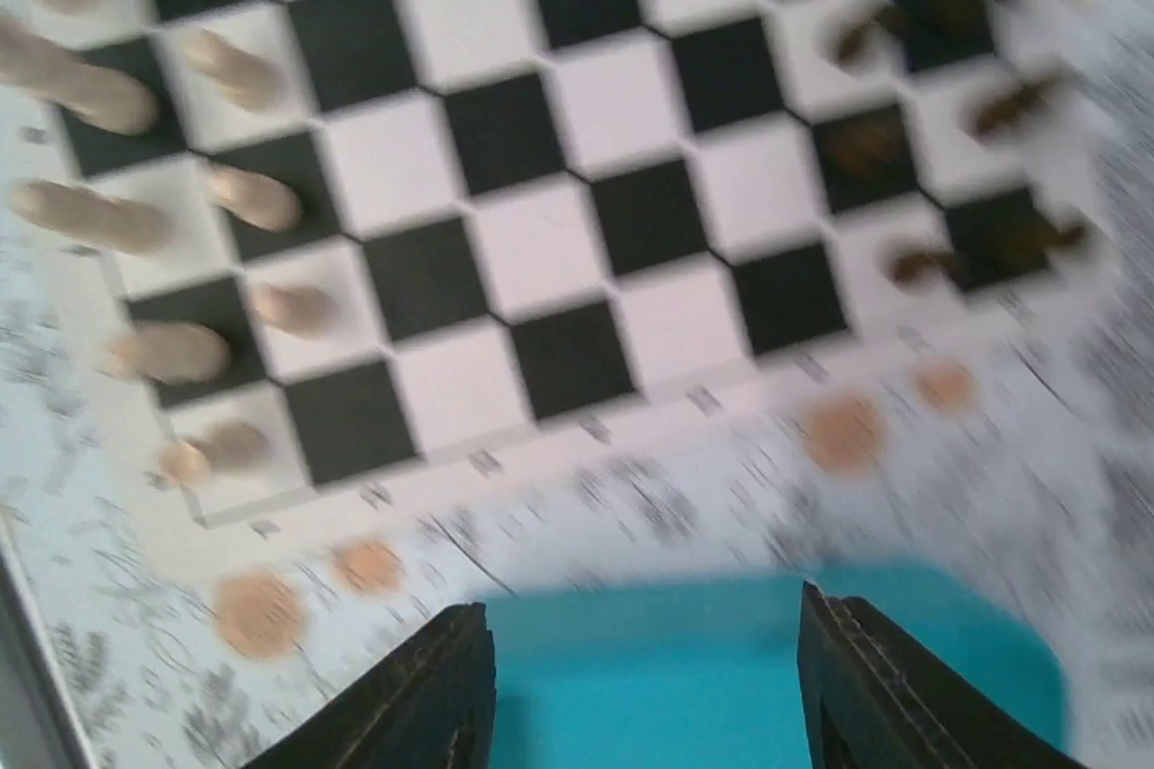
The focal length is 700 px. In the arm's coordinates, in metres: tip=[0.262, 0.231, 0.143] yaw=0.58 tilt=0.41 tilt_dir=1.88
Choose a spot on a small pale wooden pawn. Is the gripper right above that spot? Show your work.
Small pale wooden pawn: pixel (228, 451)
Spot straight below the gripper: (619, 478)
Error right in the image ≈ -0.120 m
Error up in the image ≈ 0.013 m
Image right, in the arm's axes = (cos(yaw), sin(yaw)) = (cos(0.58), sin(0.58)) = (0.836, 0.548)
Image up, in the arm's axes = (-sin(yaw), cos(yaw)) = (-0.548, 0.836)
Move = error right × image right + error up × image up = -0.120 × (0.836, 0.548) + 0.013 × (-0.548, 0.836) = (-0.107, -0.055) m
Goal = tip + move = (0.262, 0.231) + (-0.107, -0.055) = (0.155, 0.176) m
Length of the move = √((-0.107)² + (-0.055)²) = 0.120 m
Lined up (within 0.02 m)? 0.120 ≥ 0.02, so no
